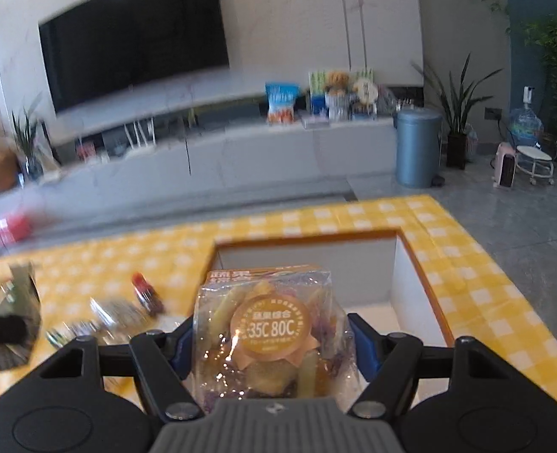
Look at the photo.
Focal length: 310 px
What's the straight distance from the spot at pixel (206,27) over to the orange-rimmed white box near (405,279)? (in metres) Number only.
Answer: 1.70
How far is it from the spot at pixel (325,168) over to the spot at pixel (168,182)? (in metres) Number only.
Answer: 0.89
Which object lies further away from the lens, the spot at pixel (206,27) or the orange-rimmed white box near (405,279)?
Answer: spot at pixel (206,27)
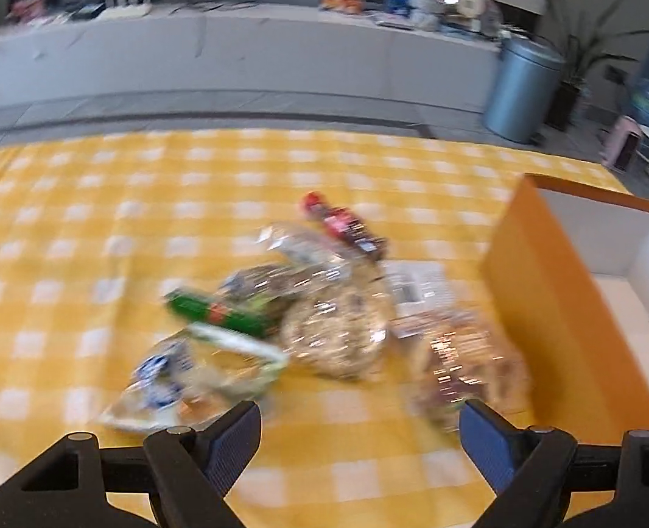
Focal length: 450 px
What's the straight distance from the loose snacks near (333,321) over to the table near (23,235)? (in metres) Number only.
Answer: 0.33
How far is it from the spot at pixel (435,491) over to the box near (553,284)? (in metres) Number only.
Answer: 0.18
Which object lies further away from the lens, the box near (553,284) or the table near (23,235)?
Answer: table
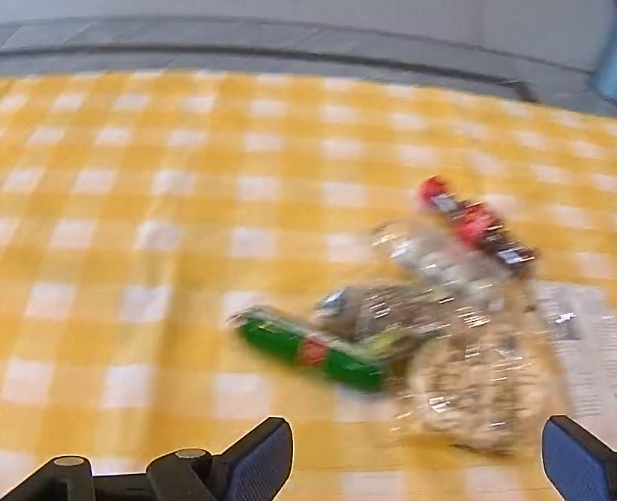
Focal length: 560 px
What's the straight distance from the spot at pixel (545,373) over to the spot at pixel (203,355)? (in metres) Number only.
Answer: 0.19
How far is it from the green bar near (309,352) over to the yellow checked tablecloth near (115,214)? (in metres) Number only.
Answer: 0.18
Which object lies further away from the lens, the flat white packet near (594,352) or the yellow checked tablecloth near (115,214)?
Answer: yellow checked tablecloth
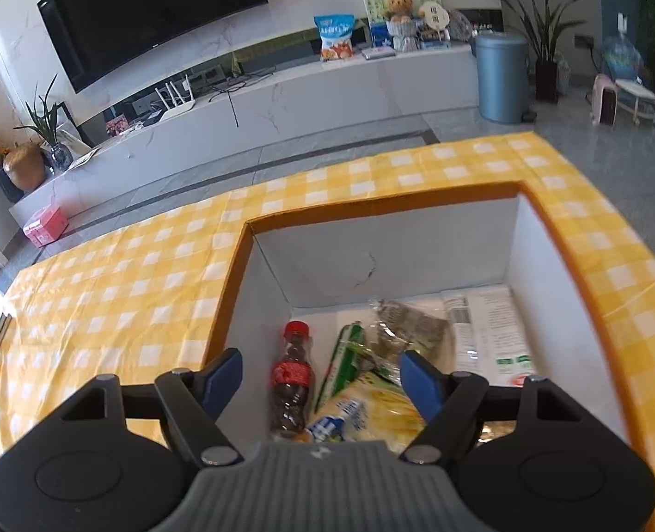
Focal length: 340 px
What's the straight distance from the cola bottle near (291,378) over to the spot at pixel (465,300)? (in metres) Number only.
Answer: 0.15
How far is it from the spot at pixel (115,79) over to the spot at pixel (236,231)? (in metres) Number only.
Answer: 1.81
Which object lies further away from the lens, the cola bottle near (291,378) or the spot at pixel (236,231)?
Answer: spot at pixel (236,231)
